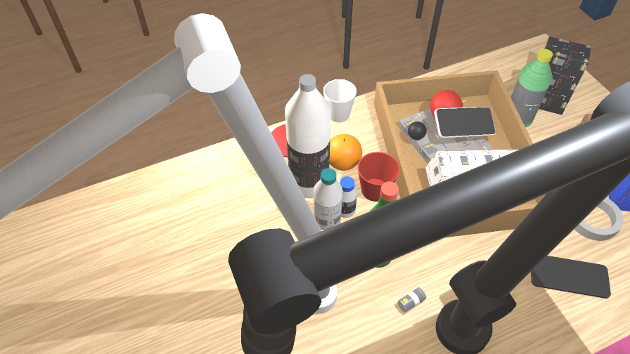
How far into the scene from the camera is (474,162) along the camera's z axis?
1158 millimetres

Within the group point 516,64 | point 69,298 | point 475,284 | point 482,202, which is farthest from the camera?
point 516,64

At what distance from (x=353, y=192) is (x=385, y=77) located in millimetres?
1566

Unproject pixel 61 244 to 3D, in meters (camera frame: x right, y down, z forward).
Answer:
(-0.525, 0.139, 1.156)

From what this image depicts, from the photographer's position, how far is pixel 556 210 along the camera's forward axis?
74.0 cm

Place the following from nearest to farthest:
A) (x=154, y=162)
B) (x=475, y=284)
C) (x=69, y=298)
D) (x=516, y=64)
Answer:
(x=475, y=284)
(x=69, y=298)
(x=516, y=64)
(x=154, y=162)

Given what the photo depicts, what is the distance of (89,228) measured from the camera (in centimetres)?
117.9

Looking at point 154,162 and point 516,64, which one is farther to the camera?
point 154,162

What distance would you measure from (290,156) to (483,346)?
513 mm

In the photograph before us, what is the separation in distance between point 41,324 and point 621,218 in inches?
46.36

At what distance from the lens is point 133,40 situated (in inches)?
108.79

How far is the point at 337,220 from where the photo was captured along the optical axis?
114.4cm

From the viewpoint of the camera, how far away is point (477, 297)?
34.70 inches

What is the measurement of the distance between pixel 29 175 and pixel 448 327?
29.61 inches

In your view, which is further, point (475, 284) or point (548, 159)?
point (475, 284)

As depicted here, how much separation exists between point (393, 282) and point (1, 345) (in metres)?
0.742

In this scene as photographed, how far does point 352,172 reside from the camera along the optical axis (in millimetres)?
1267

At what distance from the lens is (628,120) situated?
2.060 feet

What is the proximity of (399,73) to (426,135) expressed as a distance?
4.541 feet

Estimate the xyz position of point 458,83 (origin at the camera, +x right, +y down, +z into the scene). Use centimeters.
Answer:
(35.1, -22.9, 136.4)

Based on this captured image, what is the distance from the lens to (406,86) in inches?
53.00

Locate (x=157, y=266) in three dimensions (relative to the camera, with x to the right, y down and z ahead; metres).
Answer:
(-0.317, 0.181, 1.125)

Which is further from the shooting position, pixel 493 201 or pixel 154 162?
pixel 154 162
